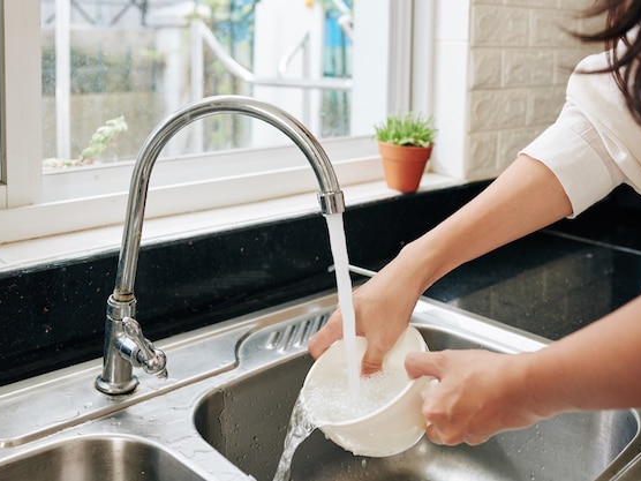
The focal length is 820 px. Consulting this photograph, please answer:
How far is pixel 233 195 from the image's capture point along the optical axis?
1430 mm

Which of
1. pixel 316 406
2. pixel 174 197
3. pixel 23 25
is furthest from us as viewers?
pixel 174 197

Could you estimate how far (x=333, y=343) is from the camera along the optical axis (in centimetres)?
102

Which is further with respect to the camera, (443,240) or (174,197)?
(174,197)

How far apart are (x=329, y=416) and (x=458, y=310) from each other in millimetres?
527

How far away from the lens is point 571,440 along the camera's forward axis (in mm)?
1152

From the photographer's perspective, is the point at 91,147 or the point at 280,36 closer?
the point at 91,147

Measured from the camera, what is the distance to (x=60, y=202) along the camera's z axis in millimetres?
1217

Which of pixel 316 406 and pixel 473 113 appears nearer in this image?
pixel 316 406

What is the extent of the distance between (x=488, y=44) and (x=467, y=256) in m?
0.72

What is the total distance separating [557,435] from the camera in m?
1.16

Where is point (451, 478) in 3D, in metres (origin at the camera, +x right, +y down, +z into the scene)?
(0.19, 0.35, 1.22)

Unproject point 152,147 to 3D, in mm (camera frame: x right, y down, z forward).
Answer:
(-198, -110, 965)

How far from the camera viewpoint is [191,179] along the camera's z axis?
1439mm

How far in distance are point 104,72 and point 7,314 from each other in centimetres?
57

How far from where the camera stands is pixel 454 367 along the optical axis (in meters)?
0.81

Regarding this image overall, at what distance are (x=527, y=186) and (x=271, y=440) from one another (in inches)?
19.8

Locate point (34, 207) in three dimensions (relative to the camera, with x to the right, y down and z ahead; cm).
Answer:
(-42, -5, 118)

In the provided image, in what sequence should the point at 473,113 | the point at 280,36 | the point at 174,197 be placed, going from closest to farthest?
the point at 174,197 < the point at 473,113 < the point at 280,36

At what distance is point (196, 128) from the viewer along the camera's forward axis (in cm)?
163

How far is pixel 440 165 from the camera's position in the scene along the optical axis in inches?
68.4

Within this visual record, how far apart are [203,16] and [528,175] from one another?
3.39ft

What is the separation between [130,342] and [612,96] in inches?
26.6
